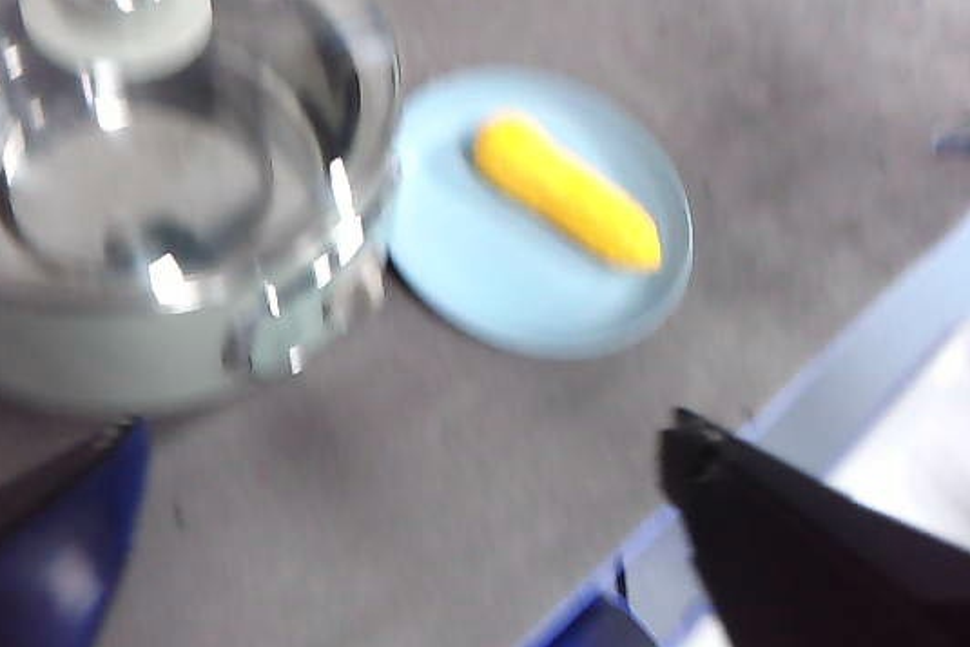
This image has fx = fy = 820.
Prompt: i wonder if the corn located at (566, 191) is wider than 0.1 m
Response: No

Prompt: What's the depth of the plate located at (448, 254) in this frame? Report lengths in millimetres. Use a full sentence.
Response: The distance from the camera to the plate located at (448, 254) is 479 mm.

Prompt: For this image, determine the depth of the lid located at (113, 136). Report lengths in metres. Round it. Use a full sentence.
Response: The camera is separated from the lid located at (113, 136) by 0.45 m.

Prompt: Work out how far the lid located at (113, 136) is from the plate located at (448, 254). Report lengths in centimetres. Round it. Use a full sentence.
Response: The actual distance between the lid located at (113, 136) and the plate located at (448, 254) is close to 20 cm.

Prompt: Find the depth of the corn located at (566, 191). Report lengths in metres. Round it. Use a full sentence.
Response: Seen from the camera, the corn located at (566, 191) lies at a depth of 0.48 m.

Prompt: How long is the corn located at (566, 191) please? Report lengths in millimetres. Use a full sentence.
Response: At its longest, the corn located at (566, 191) measures roughly 134 mm.

